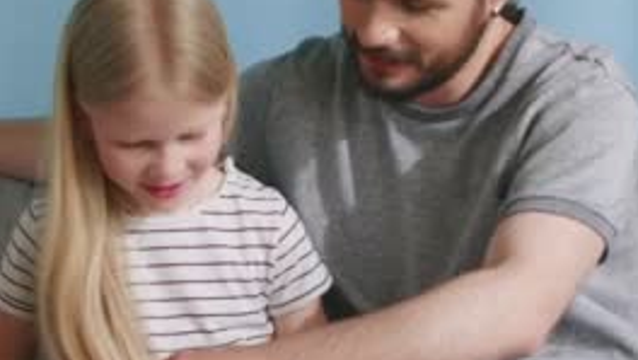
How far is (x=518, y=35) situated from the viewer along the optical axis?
6.60 feet

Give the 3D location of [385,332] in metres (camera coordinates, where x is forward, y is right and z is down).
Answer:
(1.64, 0.06, 0.13)

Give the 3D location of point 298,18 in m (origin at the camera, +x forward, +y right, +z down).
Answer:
(2.44, -0.03, -0.20)

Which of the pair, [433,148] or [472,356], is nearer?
[472,356]

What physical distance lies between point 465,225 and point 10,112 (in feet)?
2.47

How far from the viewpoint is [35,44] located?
2454mm

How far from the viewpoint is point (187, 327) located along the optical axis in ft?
6.30

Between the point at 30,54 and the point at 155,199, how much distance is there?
0.63m

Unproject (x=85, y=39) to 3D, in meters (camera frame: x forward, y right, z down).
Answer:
(1.85, -0.22, -0.13)

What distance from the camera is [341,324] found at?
5.38ft

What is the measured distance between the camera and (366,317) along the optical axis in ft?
5.44

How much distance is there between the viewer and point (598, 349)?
77.2 inches

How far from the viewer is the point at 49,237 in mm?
1875

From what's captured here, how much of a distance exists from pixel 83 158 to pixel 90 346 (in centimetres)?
19

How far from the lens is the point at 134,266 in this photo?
6.31ft

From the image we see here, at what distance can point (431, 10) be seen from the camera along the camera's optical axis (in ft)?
6.35

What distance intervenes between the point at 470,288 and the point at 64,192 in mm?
426

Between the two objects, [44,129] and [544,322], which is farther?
[44,129]

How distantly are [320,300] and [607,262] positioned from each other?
0.30 m

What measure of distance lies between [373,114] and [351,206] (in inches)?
4.0
